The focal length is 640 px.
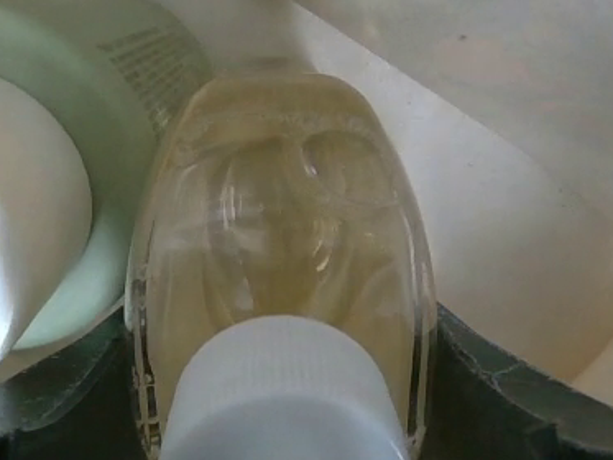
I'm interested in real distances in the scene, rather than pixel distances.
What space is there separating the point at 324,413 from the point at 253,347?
15 mm

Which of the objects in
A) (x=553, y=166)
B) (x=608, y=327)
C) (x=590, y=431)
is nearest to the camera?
(x=590, y=431)

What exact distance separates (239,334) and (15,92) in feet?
0.169

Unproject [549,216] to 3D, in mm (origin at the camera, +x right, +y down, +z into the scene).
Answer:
(99, -6, 264)

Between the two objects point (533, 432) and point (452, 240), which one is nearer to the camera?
point (533, 432)

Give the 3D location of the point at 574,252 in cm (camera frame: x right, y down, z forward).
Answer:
(11.2, 0.9, 27.1)

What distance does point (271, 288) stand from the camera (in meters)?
0.104

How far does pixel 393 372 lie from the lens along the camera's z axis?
0.110 meters

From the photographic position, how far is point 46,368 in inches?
3.74

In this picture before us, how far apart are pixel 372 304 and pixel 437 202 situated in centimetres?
15.7

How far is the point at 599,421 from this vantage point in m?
0.077

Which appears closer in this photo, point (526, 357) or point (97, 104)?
point (97, 104)

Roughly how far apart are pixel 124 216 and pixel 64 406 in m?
0.041

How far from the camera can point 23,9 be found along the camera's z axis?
0.112m

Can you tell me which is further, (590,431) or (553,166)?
(553,166)

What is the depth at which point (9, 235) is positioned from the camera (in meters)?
0.087

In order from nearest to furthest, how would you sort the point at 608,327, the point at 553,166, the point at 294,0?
the point at 294,0 → the point at 553,166 → the point at 608,327

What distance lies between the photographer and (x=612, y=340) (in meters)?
0.289

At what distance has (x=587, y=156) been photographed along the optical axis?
0.202 m

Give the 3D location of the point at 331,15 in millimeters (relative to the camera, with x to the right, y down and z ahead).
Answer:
(8, -72, 218)

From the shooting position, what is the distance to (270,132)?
0.114 metres

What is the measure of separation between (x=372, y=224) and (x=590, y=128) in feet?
0.327
